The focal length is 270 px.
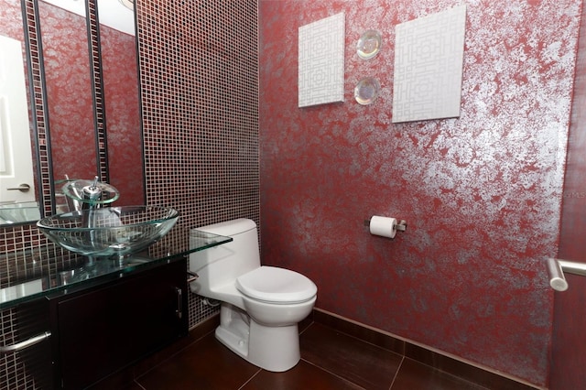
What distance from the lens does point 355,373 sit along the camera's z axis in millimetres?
1520

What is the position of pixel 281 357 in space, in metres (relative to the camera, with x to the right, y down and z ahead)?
(-0.06, 0.92, 1.53)

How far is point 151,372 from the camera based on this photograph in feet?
4.99

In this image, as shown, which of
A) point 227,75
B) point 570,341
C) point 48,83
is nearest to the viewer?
point 570,341

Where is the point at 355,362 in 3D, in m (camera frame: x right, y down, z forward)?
(0.37, 0.99, 1.60)

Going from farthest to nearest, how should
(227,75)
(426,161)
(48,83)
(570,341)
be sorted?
(227,75)
(426,161)
(48,83)
(570,341)

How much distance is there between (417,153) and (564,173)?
2.00 ft

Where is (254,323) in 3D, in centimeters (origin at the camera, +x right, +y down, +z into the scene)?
(-23, 75, 157)

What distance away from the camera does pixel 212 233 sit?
1.46 metres

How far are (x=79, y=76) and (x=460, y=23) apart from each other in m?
1.84

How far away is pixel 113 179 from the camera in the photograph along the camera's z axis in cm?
139

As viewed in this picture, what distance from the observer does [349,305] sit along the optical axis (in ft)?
5.99

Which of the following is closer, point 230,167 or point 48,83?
point 48,83

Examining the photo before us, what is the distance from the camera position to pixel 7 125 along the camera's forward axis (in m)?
1.06

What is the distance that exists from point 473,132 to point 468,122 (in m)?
0.06

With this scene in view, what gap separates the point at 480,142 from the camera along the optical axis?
1358 millimetres

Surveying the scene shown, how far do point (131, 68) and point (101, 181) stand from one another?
0.61m

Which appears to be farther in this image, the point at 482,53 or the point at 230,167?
the point at 230,167

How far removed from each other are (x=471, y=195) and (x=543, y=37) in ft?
2.45

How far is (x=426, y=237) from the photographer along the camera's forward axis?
5.00 feet

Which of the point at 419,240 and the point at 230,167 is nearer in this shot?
the point at 419,240

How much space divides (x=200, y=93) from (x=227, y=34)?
50cm

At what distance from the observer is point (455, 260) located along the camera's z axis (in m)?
1.46
